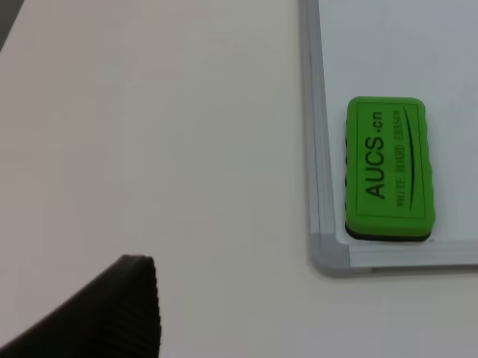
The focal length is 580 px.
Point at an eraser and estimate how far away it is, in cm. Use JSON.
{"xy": [387, 168], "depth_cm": 40.4}
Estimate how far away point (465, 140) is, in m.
0.450
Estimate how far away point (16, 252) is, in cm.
39.6
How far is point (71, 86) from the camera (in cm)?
48.4
